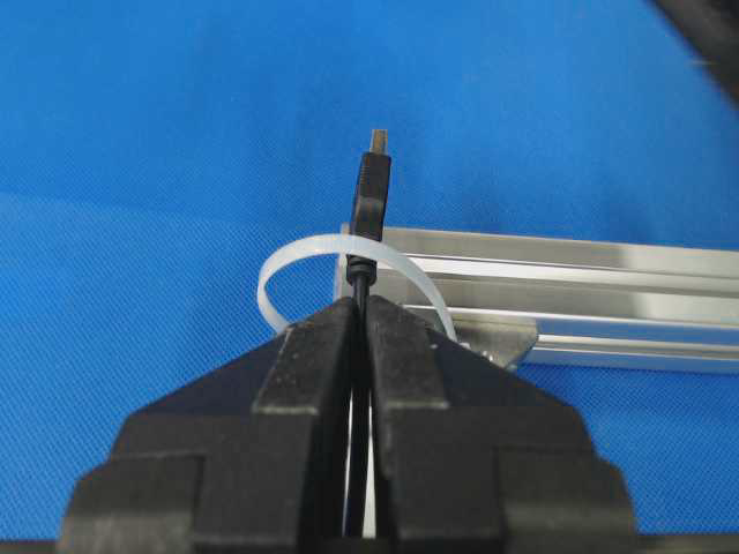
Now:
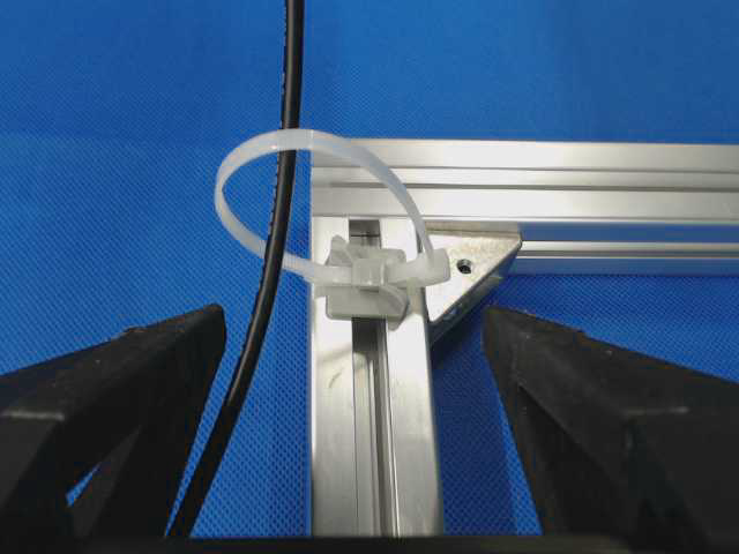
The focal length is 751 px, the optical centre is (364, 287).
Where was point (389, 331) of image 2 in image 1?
hidden
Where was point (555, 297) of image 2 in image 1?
[567, 387]
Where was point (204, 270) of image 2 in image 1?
[233, 343]
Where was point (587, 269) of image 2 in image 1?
[597, 362]
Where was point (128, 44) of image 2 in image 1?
[168, 118]
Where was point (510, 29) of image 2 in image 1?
[530, 122]
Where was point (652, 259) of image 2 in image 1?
[661, 356]
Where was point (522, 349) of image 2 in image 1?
on the gripper
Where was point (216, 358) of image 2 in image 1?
on the gripper
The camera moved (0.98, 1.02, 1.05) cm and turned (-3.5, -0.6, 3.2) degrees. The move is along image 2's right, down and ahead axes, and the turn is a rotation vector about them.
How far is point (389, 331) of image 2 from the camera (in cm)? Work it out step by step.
Match in image 1: hidden, so can't triangulate
Depth by eye ≈ 18.4 cm
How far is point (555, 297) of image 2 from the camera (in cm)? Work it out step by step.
Match in image 1: (567, 387)
Lens distortion: small
With the camera's turn undone = (567, 387) rotated by (3.5, 0.6, -3.2) degrees = (578, 329)
Parallax in y = 329 - 297 = 32 px
Pixels from centre = 329 - 287 = 42 px
Depth = (focal length * move down - pixels from centre * move ahead) / parallax = (751 * 1.02 - 42 * 1.05) / 32 = (766.02 - 44.1) / 32 = 721.92 / 32 = 22.6 cm
